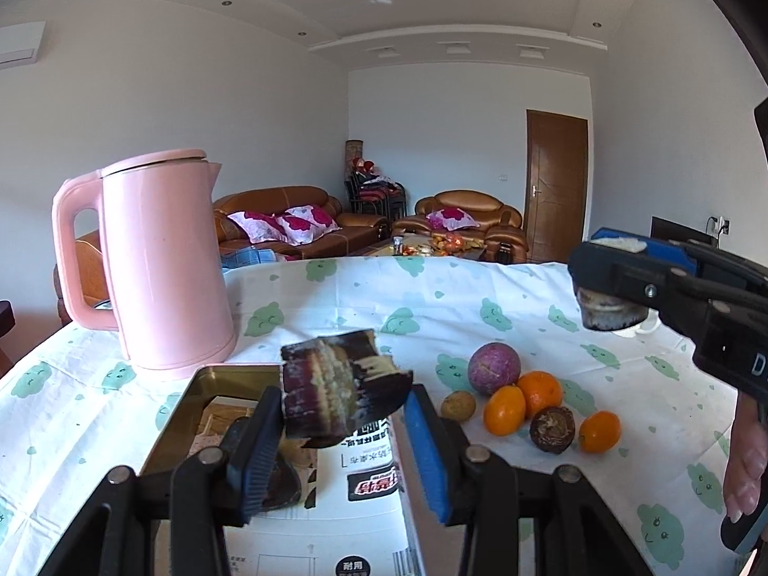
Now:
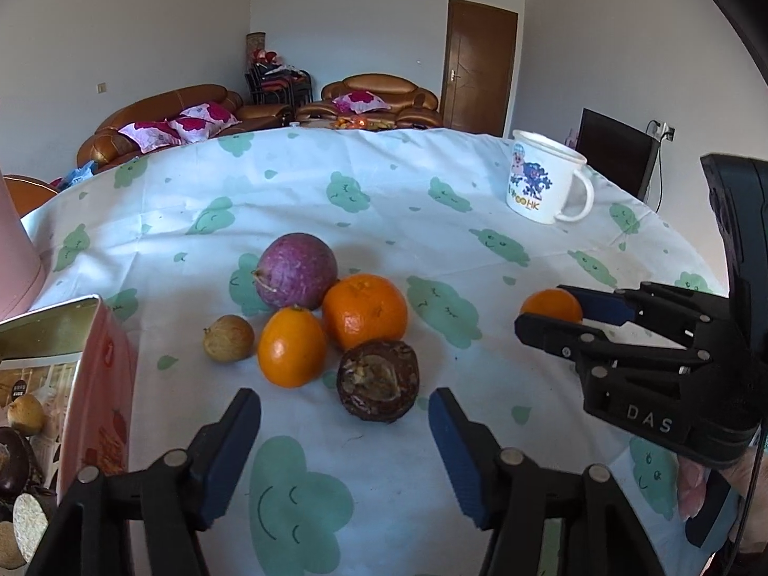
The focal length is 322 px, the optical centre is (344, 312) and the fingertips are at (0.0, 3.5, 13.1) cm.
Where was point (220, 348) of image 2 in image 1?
[460, 409]
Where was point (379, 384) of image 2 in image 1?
[559, 427]
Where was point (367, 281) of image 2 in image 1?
[542, 374]
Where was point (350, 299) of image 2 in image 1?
[535, 383]
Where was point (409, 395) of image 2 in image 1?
[571, 434]
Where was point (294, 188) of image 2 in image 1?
[456, 308]
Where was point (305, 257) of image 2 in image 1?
[509, 357]
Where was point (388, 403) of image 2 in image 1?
[562, 438]
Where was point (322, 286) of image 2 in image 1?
[515, 376]
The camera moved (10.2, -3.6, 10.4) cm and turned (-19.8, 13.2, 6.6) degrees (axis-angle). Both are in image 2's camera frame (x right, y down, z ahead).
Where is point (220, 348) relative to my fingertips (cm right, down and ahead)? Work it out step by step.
Same point in image 1: (460, 409)
Lens distortion: too large to triangulate
Estimated depth ≈ 16.0 cm
Right of the camera ≈ -6.5 cm
Down from the camera ≈ 1.9 cm
Offset = (right, down, depth) − fingertips = (-6.5, 1.9, 16.0) − (0.0, 3.5, 13.1) = (-6.5, -1.6, 2.9) cm
If I closed now, would that point be between the fingertips? no
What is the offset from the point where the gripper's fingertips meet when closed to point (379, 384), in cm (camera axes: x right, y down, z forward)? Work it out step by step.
Same point in image 1: (559, 427)
Lens distortion: too large to triangulate
Estimated depth ≈ 13.8 cm
Right of the camera = (x − centre x) × depth ÷ focal length = (379 − 344) × 13.8 ÷ 322 = 1.5 cm
Down from the camera = (y − centre y) × depth ÷ focal length = (384 − 312) × 13.8 ÷ 322 = 3.1 cm
Offset = (right, down, depth) − fingertips = (1.5, 3.1, 13.8) − (0.0, 3.5, 13.1) = (1.5, -0.4, 0.7) cm
If I closed now, would that point be between the fingertips? maybe
